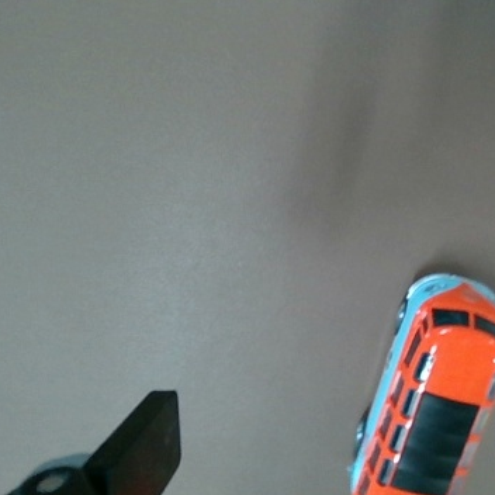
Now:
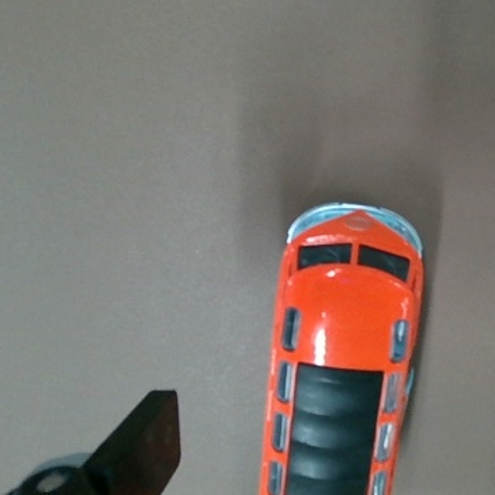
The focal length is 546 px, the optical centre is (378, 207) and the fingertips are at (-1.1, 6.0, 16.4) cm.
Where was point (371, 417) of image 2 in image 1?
[464, 436]
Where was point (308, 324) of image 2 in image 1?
[436, 366]
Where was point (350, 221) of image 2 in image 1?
[464, 293]
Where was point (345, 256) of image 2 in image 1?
[464, 321]
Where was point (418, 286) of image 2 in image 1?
out of view
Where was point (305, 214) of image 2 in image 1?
[423, 279]
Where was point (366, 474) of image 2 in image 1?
[450, 476]
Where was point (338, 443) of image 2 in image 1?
[436, 452]
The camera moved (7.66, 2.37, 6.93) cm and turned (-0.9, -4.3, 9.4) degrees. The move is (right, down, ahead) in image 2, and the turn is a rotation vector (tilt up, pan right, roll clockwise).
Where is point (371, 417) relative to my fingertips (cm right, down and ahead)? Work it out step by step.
In image 1: (464, 436)
Lens distortion: small
Without the rotation = (464, 436) rotated by (0.9, 4.3, -9.4) degrees = (542, 409)
Disparity in x = 542 − 371 = 171 px
Pixels from centre = 542 − 378 = 164 px
Depth = (focal length × move right − pixels from centre × move ahead) / disparity = (546 × 7.66 − 164 × 6.93) / 171 = (4182.36 − 1136.52) / 171 = 3045.84 / 171 = 17.8 cm
Right of the camera = (x − centre x) × depth / focal length = (371 − 378) × 17.8 / 546 = -0.2 cm
Down from the camera = (y − centre y) × depth / focal length = (417 − 207) × 17.8 / 546 = 6.8 cm
Offset = (right, down, depth) − fingertips = (-0.2, 6.8, 17.8) − (-1.1, 6.0, 16.4) = (0.9, 0.8, 1.4) cm
Would closing now pinch that exact spot? maybe
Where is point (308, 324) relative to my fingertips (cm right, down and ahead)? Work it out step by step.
In image 1: (436, 366)
Lens distortion: small
Without the rotation = (436, 366) rotated by (0.9, 4.3, -9.4) degrees = (502, 344)
Disparity in x = 502 − 308 = 194 px
Pixels from centre = 502 − 378 = 124 px
Depth = (focal length × move right − pixels from centre × move ahead) / disparity = (546 × 7.66 − 124 × 6.93) / 194 = (4182.36 − 859.32) / 194 = 3323.04 / 194 = 17.1 cm
Right of the camera = (x − centre x) × depth / focal length = (308 − 378) × 17.1 / 546 = -2.2 cm
Down from the camera = (y − centre y) × depth / focal length = (324 − 207) × 17.1 / 546 = 3.7 cm
Offset = (right, down, depth) − fingertips = (-2.2, 3.7, 17.1) − (-1.1, 6.0, 16.4) = (-1.1, -2.3, 0.7) cm
Would closing now pinch that exact spot? no
